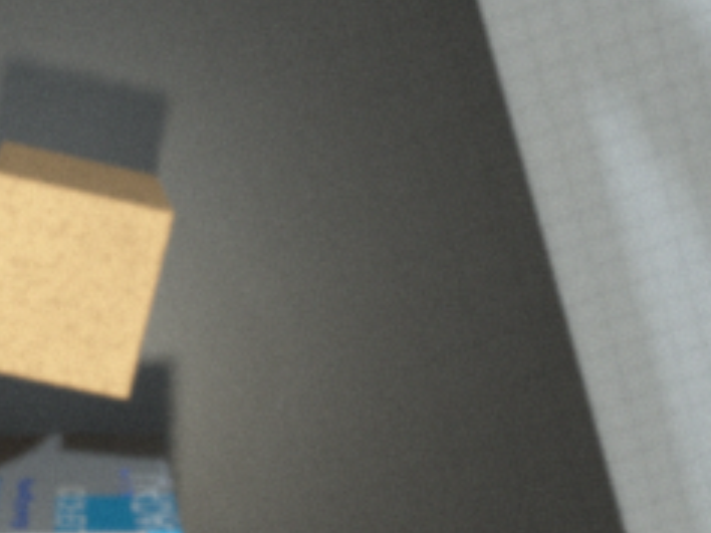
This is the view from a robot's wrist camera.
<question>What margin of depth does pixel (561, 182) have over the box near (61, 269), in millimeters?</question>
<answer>1009</answer>
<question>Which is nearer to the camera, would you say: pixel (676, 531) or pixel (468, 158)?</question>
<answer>pixel (468, 158)</answer>
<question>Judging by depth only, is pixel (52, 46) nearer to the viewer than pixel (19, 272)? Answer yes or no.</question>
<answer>No.</answer>
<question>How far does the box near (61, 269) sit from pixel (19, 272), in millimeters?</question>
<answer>13</answer>
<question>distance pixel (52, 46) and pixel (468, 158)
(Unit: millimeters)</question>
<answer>164</answer>
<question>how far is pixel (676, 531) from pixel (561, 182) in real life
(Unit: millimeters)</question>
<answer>457</answer>
